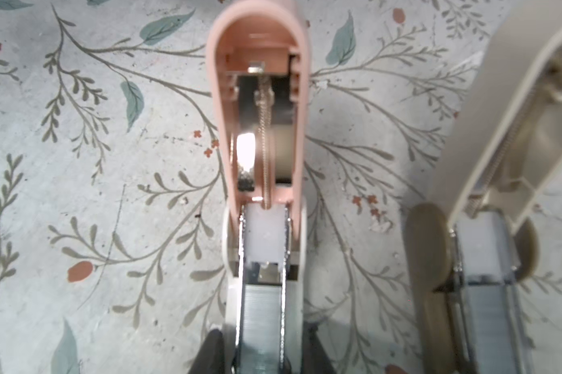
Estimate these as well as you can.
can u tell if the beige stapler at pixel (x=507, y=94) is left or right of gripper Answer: right
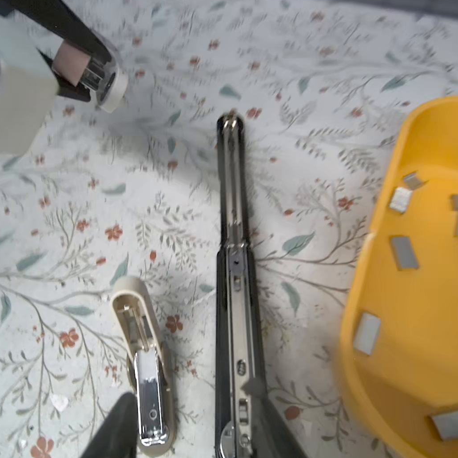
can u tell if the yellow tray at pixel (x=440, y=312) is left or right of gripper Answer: right
